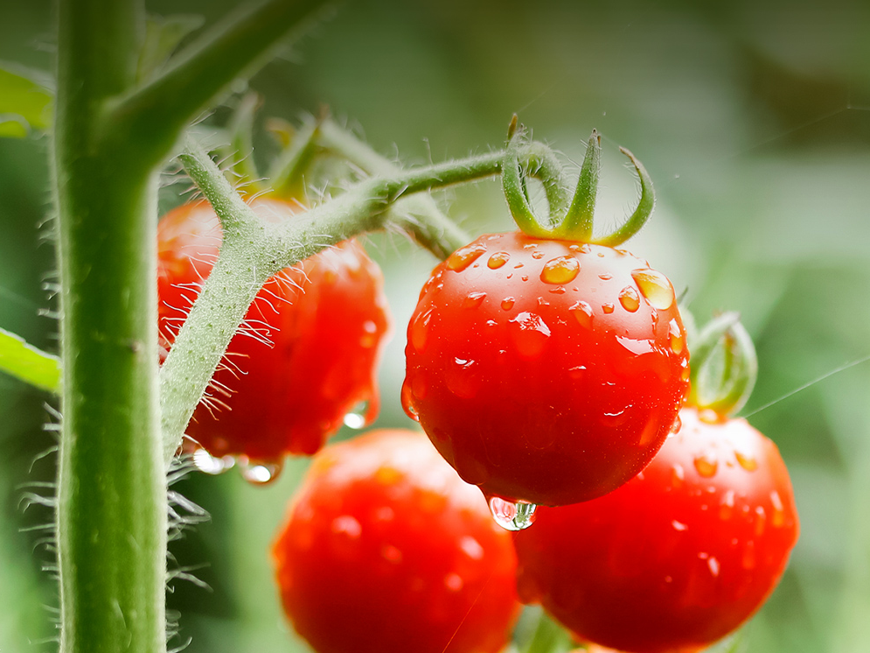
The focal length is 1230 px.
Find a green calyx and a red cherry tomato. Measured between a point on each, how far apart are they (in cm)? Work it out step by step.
Green calyx: pixel (580, 200), depth ≈ 11.5 cm
Red cherry tomato: pixel (668, 546), depth ≈ 12.7 cm
Offset in the image plane ≈ 3.5 cm
Depth offset = 12.7 - 11.5 = 1.2 cm
Distance = √(offset in the image plane² + depth offset²) = √(3.5² + 1.2²) = 3.7 cm
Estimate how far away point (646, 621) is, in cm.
12.8
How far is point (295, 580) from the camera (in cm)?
15.3
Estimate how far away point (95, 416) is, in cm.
9.9
